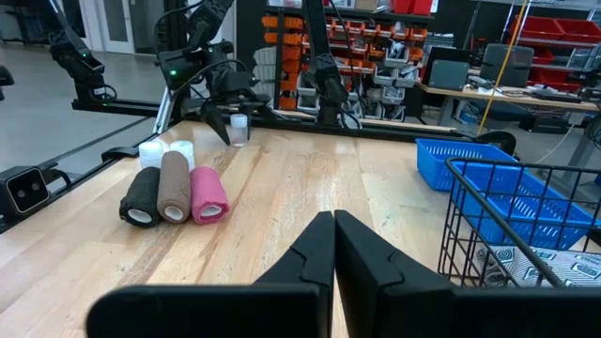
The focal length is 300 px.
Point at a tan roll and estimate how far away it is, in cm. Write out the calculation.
Pixel: (174, 184)
Edge pixels: (159, 186), (190, 186)
Span in pixels = 190 - 159 = 31 px
Physical span: about 3.6 cm
Distance from the camera = focal length * physical span / span in pixels = 300 * 3.6 / 31 = 34.8 cm
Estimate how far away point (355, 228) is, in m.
0.087
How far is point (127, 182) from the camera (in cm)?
45.0
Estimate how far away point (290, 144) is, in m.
0.660
